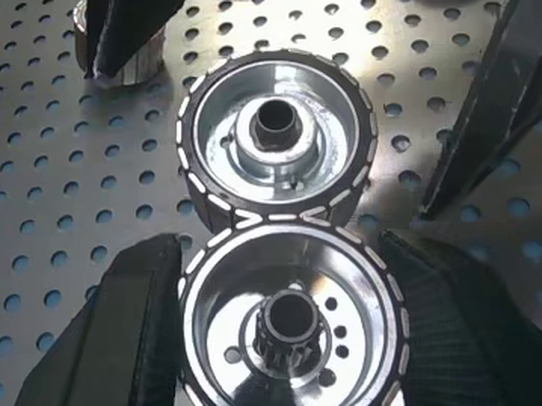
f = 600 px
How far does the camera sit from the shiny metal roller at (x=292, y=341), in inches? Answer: 3.7 inches
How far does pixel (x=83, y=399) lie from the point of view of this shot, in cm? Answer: 6.5 centimeters
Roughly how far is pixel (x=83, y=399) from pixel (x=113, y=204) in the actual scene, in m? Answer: 0.146 meters
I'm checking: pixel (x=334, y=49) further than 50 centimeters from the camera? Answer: No
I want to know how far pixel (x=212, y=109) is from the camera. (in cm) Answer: 12.6 centimeters
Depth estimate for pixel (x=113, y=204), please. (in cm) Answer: 20.6 centimeters
